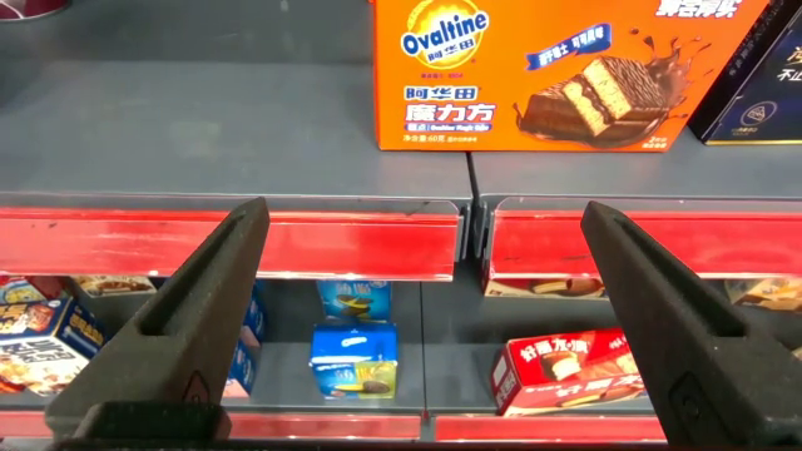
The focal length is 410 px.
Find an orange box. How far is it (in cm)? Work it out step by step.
Location: (510, 74)
Opposite edges: (375, 75), (716, 75)
Size in pixels = 716 − 375 = 341 px
True size ≈ 17.8 cm
Depth = focal length × true size / size in pixels = 410 × 17.8 / 341 = 21.4 cm
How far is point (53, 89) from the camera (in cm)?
28.9
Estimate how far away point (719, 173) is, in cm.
24.2
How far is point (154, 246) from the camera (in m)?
0.232
